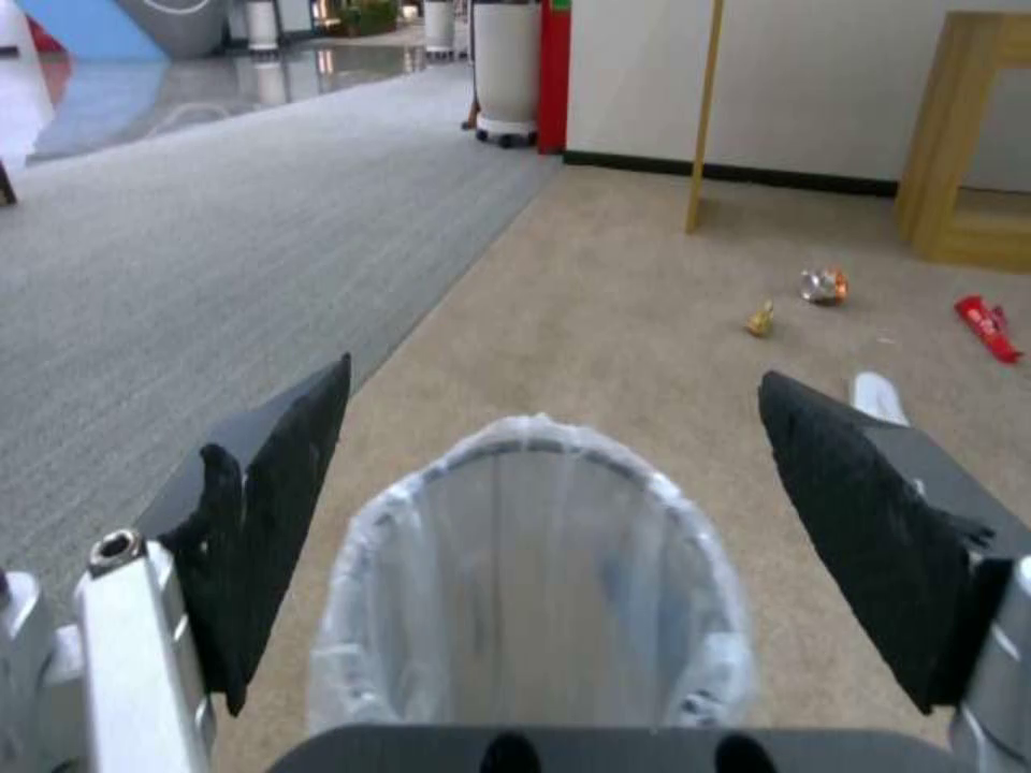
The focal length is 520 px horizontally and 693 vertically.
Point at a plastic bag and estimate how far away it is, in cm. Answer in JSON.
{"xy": [535, 581], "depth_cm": 43.6}
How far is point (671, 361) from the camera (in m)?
1.054
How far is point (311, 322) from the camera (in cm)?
118.7
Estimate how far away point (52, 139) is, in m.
2.678
